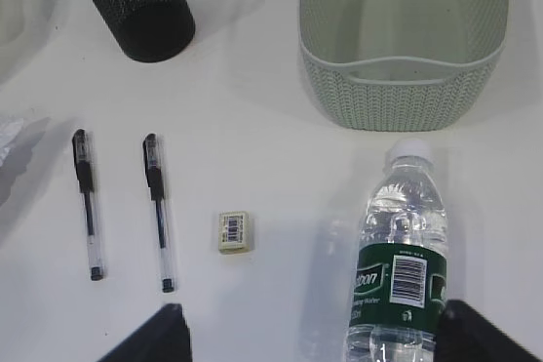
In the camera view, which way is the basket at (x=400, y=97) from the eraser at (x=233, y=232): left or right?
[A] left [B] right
[B]
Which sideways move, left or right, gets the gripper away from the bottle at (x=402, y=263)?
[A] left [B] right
[A]
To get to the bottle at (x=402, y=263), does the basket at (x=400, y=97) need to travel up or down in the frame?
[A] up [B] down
[B]
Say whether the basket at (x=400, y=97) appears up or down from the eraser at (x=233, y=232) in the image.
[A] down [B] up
[B]
